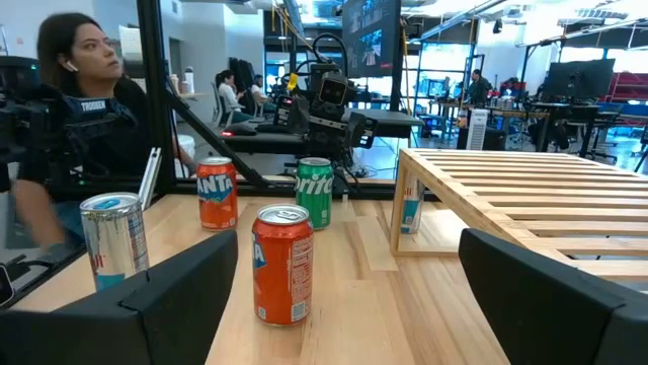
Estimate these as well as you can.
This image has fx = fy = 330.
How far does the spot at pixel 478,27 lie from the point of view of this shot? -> 4.94 meters
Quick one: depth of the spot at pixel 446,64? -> 5.04 meters
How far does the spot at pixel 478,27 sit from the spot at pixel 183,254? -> 5.92 meters
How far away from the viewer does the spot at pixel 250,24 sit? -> 4.94 meters
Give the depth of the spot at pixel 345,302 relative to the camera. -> 0.40 meters
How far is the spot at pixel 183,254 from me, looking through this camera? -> 0.08 meters
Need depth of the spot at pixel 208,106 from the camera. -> 5.06 meters
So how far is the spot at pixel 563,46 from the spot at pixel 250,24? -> 4.63 meters
